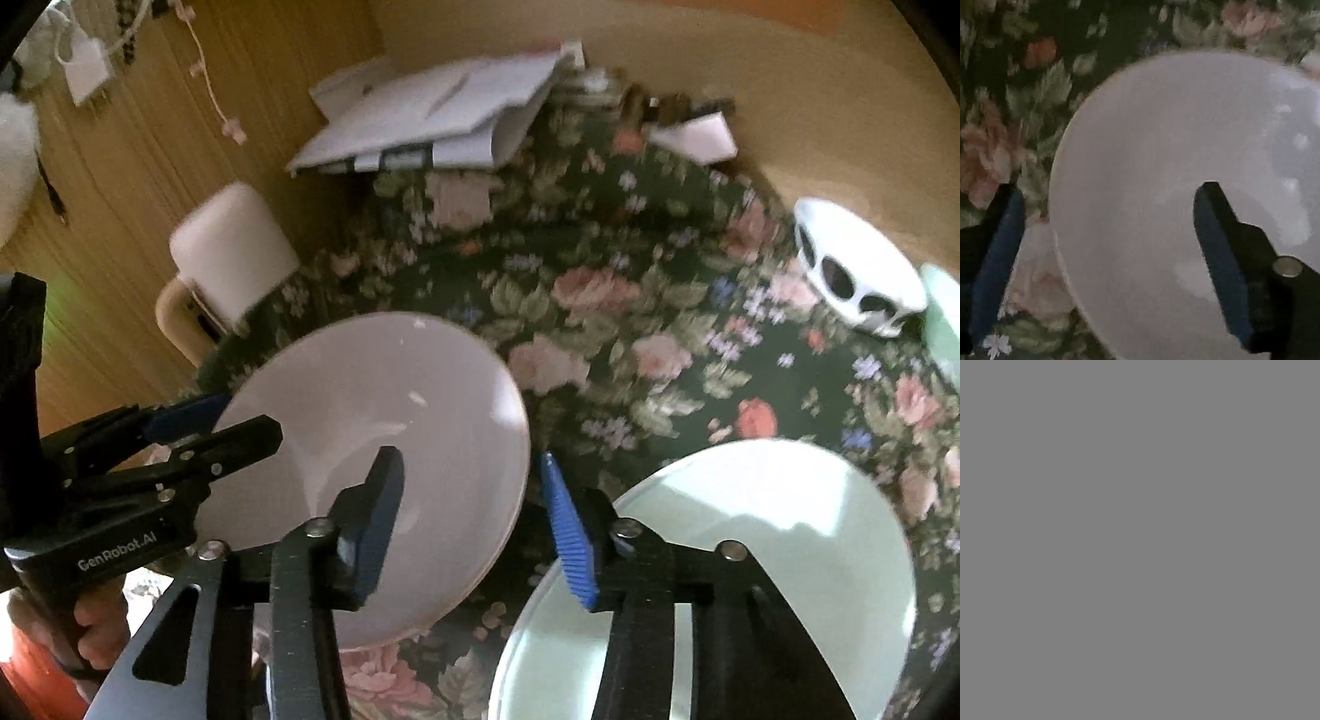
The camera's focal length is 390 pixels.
Question: Depth to the large pinkish-white plate at [1163, 150], please. Measure in cm.
Answer: 17.4 cm.

Question: Say the depth of the floral tablecloth at [1110, 15]. Measure in cm.
Answer: 24.9 cm.

Question: I want to know how far pixel [1159, 72] is from the camera. Measure in cm.
Answer: 16.2 cm.

Question: what is distance of pixel [1146, 9] to the camera
Measure in cm.
Answer: 25.7 cm.

Question: Give the 3D distance separating the floral tablecloth at [1110, 15] and pixel [970, 335]. Measure in cm.
Answer: 23.3 cm.

